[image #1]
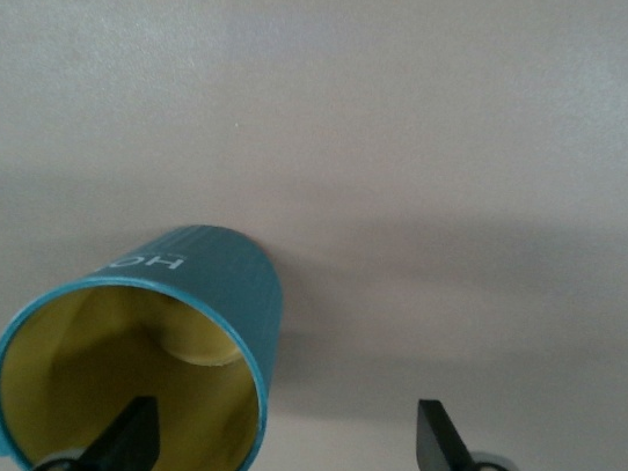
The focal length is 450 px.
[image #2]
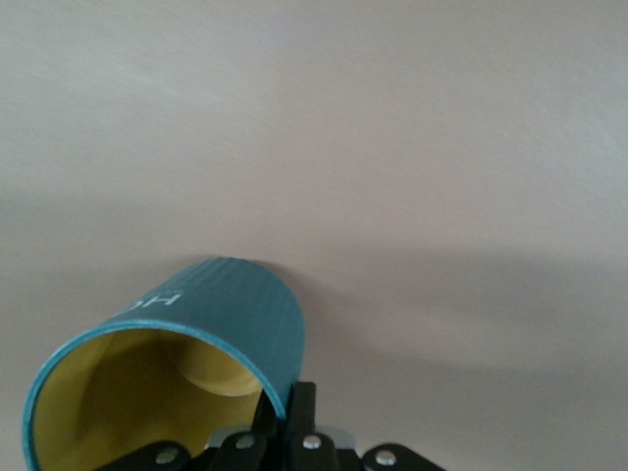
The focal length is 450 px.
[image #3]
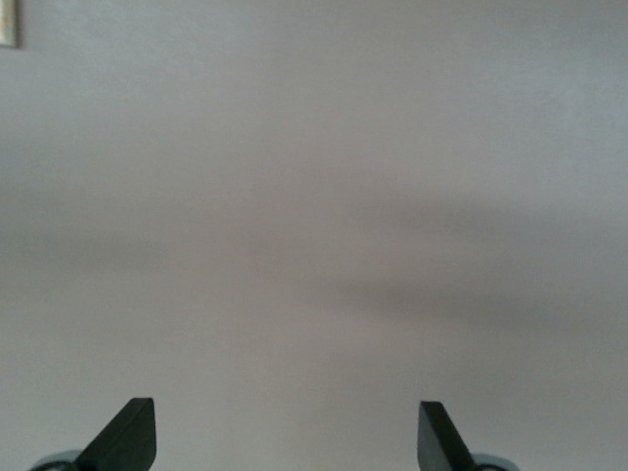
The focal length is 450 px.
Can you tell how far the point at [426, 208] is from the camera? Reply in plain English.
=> Its depth is about 47 cm.
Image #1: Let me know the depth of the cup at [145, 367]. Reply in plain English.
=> Roughly 21 cm from the viewpoint.
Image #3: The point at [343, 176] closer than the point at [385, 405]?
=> Yes
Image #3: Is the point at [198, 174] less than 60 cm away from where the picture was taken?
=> Yes
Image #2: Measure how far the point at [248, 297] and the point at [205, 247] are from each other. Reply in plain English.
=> Roughly 7 cm.
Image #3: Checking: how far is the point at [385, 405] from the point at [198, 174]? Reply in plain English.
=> approx 35 cm
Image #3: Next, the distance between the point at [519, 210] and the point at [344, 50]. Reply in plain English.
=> Roughly 25 cm.
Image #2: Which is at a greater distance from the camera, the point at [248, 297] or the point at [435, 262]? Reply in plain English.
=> I think the point at [435, 262].
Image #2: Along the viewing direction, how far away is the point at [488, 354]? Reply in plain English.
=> Roughly 24 cm.
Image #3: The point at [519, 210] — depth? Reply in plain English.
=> Estimated at 47 cm.
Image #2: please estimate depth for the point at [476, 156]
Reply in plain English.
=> About 23 cm from the camera.
